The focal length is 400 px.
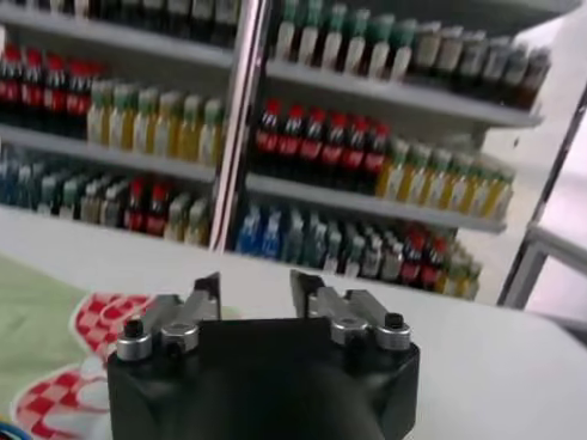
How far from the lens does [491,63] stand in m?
1.276

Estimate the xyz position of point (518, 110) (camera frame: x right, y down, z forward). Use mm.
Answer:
(725, -354, 1337)

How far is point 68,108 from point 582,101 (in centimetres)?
154.8

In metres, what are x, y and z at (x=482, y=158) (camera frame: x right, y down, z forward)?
(0.656, -0.214, 1.434)

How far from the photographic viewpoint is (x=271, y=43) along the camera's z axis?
1228mm

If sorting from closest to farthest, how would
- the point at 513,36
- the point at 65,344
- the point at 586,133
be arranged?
the point at 65,344
the point at 513,36
the point at 586,133

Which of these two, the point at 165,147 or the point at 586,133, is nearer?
the point at 165,147

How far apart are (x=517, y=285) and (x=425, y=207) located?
356mm

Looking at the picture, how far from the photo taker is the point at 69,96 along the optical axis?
120.8cm

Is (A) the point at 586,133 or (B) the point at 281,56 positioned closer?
(B) the point at 281,56

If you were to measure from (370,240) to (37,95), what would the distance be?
1194 mm

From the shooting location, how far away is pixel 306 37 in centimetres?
122.2

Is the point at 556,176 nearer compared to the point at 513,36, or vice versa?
the point at 556,176

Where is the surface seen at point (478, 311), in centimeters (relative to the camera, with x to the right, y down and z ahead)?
(22.9, 11.4, 50.7)

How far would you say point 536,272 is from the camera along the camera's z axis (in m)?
1.204

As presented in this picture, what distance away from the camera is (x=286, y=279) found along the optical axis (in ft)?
1.528

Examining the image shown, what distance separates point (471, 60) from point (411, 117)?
34.6 centimetres

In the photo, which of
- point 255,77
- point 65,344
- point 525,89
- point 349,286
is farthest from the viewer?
point 525,89

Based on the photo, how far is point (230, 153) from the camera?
3.836 ft

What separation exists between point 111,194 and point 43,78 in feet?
1.353

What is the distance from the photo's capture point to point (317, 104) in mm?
1536

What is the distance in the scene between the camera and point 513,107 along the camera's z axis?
135.7 cm

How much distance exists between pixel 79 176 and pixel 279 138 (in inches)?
29.66
